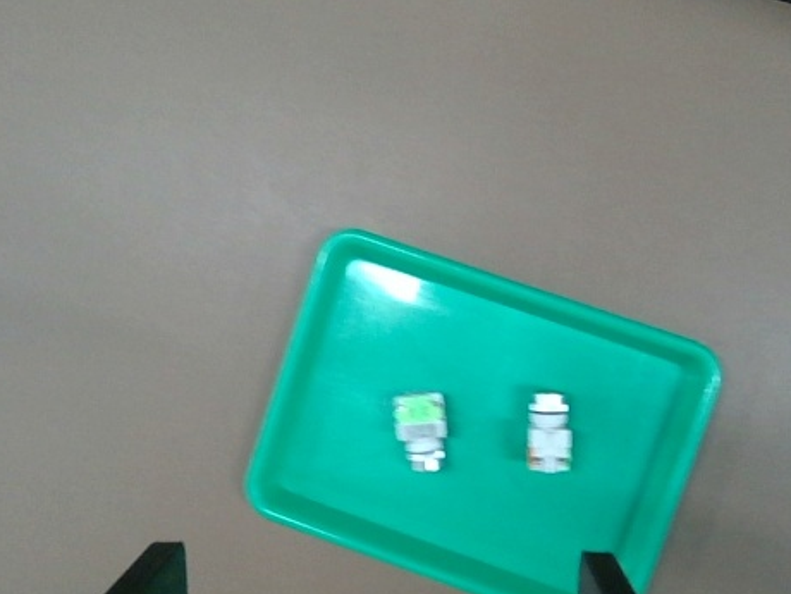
Question: The green tray is how far from the camera? Answer in a sentence.
Answer: Its depth is about 56.6cm.

Question: the green tray, width
Tell me briefly.
Answer: roughly 33.9cm

